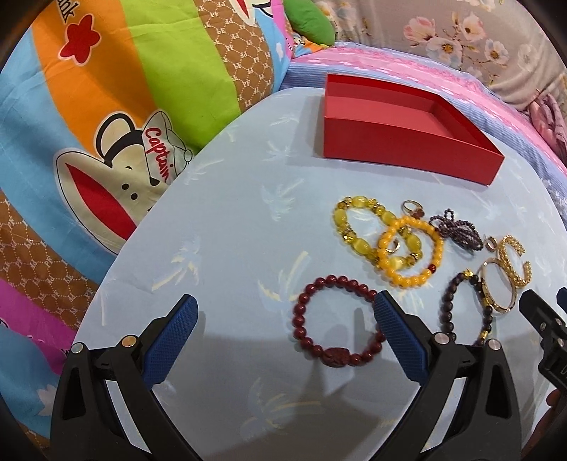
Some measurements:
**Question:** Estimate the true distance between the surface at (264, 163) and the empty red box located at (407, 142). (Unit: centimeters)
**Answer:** 15.6 centimeters

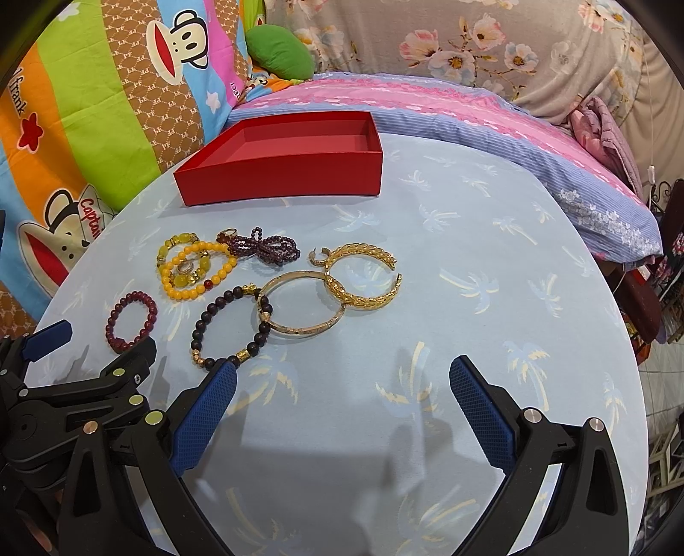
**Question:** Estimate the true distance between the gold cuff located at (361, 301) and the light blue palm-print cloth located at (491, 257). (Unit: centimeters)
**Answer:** 13.1 centimeters

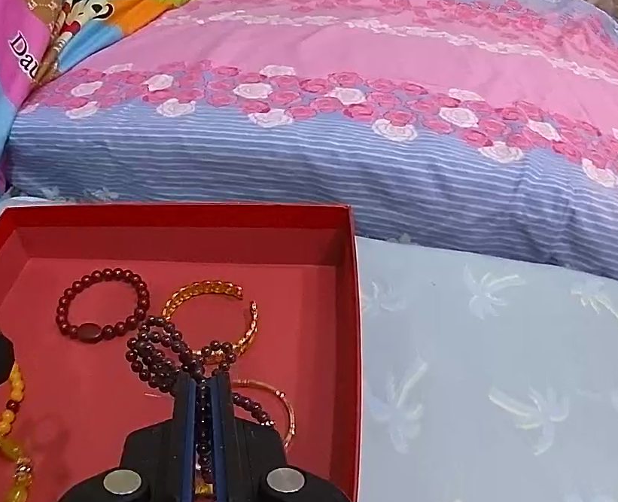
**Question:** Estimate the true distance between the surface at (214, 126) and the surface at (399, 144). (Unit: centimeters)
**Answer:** 15.2 centimeters

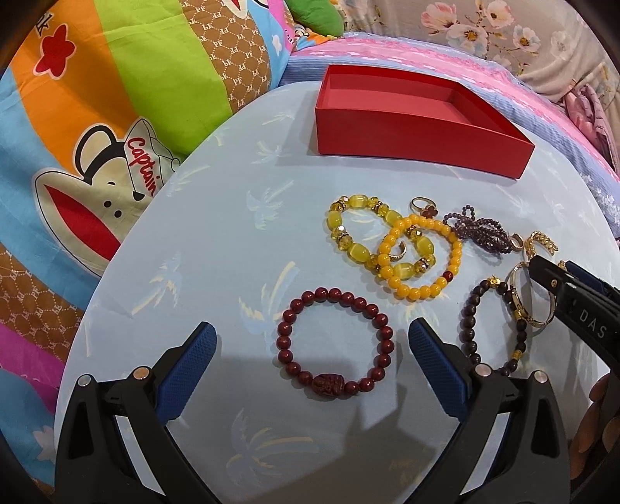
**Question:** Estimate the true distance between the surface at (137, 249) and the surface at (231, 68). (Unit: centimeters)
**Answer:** 30.4 centimeters

